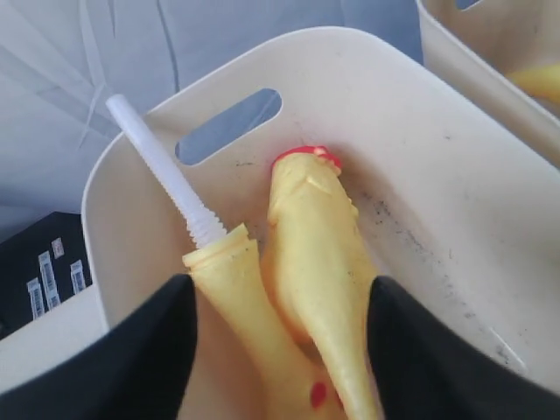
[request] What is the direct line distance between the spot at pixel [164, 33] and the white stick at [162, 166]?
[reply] 8.0 in
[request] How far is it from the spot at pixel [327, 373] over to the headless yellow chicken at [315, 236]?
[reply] 2.9 in
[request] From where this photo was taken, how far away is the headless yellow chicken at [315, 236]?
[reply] 9.5 in
